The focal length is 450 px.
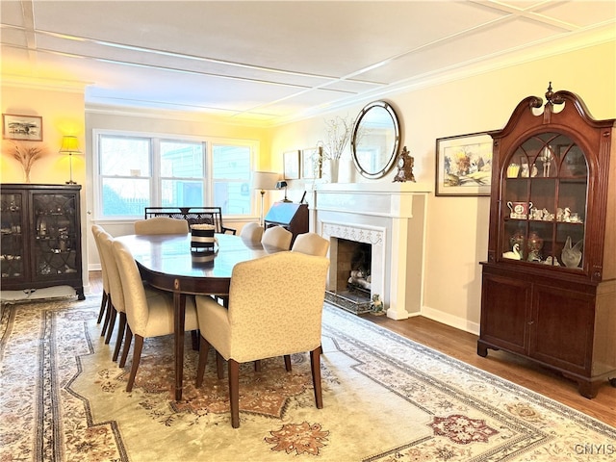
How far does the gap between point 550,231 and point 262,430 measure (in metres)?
2.32

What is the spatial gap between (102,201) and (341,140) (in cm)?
367

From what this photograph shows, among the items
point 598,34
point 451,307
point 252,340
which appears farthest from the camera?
point 451,307

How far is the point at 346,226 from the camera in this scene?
508 cm

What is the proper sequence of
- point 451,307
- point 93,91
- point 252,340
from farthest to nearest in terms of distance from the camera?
point 93,91 → point 451,307 → point 252,340

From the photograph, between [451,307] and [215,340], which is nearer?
[215,340]

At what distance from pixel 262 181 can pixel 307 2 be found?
4.25 metres

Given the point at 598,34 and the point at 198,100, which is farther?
the point at 198,100

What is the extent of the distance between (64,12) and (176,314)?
2.11 metres

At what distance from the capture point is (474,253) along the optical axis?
157 inches

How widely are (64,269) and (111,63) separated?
2.28 metres

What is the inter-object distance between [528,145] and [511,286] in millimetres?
1016

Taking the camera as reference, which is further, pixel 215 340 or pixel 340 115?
pixel 340 115

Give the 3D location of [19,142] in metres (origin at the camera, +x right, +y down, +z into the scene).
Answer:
(-3.10, -0.95, 4.79)

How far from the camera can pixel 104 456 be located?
204cm

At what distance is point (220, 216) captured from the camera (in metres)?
7.25

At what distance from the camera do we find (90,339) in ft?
12.0

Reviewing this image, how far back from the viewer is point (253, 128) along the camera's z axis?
7551 millimetres

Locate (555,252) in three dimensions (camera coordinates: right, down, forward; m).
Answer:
(1.70, 0.15, 3.06)

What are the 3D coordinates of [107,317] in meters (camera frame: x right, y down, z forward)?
(-1.68, 0.72, 3.74)

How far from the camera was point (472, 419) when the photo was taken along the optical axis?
8.06 feet

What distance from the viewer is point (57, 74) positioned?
14.9ft

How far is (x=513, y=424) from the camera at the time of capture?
94.7 inches
